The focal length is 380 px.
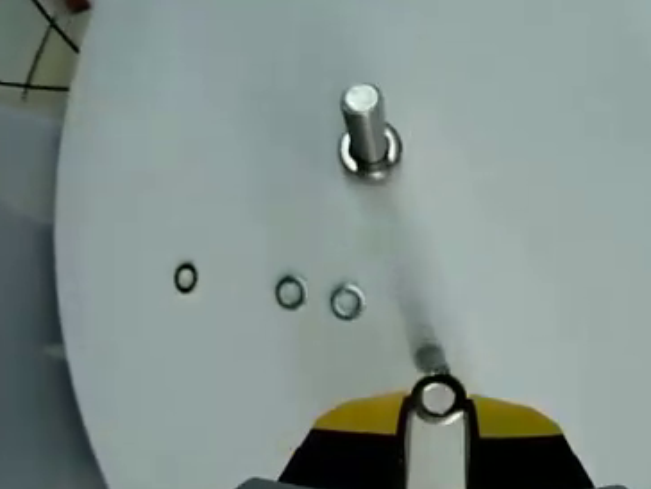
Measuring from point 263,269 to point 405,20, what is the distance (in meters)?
0.201

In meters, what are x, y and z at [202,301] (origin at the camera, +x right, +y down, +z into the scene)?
(-0.076, 0.034, 0.223)

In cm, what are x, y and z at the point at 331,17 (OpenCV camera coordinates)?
(-0.4, -17.2, 25.5)

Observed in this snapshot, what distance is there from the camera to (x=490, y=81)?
218 millimetres

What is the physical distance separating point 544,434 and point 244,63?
0.932ft

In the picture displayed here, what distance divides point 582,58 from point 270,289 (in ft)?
0.888

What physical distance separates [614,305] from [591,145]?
0.105m

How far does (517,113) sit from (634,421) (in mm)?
212

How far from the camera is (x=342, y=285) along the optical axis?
20.8cm

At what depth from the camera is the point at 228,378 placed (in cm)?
21.0

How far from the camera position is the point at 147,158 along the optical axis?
257 mm

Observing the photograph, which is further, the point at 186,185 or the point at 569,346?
the point at 186,185

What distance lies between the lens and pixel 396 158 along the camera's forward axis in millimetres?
203

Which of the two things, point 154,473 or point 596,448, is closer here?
point 596,448

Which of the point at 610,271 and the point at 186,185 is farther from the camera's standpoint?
the point at 186,185

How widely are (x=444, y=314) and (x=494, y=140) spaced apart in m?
0.110

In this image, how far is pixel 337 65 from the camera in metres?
0.242

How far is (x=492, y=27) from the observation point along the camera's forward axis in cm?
22.7

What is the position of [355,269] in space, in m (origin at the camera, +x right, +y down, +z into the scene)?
(0.016, 0.014, 0.208)

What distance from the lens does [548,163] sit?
19.8cm

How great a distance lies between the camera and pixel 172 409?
0.214 metres
